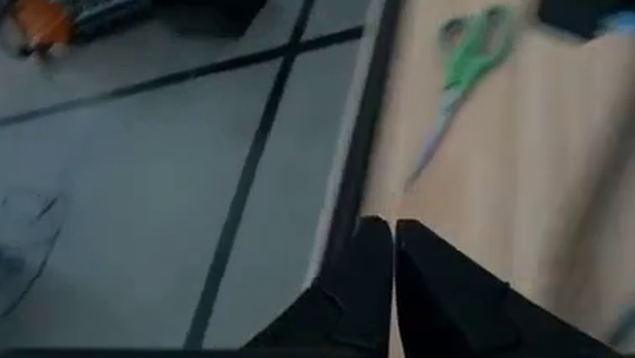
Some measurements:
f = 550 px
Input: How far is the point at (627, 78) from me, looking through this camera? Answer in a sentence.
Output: The camera is 0.4 m from the point at (627, 78).
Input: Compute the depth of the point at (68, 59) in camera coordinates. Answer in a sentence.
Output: It's about 3.4 m away.
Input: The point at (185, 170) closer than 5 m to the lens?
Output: yes
